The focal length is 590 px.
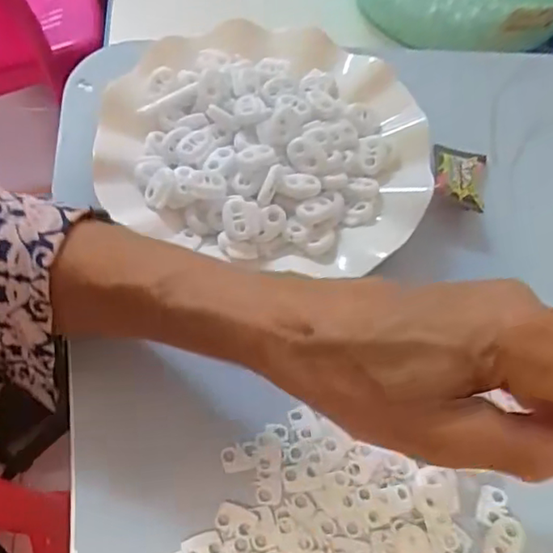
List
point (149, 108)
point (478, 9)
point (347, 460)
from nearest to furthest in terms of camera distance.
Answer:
point (347, 460)
point (149, 108)
point (478, 9)

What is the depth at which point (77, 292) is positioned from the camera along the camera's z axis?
0.24 meters

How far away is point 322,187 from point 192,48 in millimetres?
126

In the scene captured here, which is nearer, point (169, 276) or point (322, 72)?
point (169, 276)

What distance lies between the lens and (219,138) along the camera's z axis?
33.8 centimetres

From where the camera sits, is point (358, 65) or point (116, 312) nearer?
point (116, 312)

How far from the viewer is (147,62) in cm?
35.2

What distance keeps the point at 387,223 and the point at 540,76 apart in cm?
18.6

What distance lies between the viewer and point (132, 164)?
31.8 centimetres

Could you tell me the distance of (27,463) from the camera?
95.2 centimetres

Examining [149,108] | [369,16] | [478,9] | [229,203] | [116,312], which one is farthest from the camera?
[369,16]

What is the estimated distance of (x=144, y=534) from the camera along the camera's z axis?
0.819 ft

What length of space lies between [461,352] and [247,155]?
0.18m

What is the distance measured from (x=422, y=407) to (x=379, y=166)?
186 mm

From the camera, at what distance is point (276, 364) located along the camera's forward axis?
20.2cm

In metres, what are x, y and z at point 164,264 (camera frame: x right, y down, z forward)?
(-0.044, -0.004, 0.229)

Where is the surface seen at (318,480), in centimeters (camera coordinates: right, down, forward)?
(1.9, 9.3, 26.9)

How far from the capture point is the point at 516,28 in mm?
492

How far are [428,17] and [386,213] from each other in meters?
0.24

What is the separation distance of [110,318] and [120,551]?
0.10m

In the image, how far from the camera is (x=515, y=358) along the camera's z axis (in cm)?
18.3

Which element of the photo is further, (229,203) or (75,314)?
(229,203)

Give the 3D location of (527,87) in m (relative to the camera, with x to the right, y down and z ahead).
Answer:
(0.166, -0.125, 0.416)
